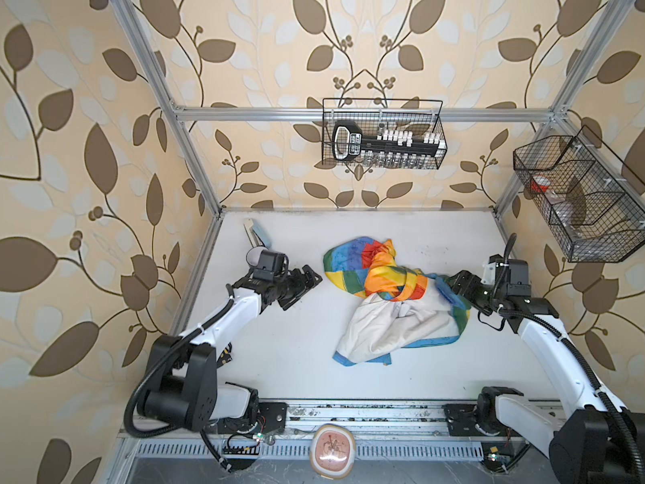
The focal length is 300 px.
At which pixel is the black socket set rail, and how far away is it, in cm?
(387, 148), 85.0 cm
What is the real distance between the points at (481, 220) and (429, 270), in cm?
35.1
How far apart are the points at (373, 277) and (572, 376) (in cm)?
53.5
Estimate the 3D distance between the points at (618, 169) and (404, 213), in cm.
64.5
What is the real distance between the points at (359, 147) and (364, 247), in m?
0.363
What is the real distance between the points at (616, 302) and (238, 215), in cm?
124.2
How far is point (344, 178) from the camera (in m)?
1.144
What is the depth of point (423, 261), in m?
1.069
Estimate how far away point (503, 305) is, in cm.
60.5
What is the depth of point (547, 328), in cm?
51.9
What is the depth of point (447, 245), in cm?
111.0
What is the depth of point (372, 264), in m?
1.003
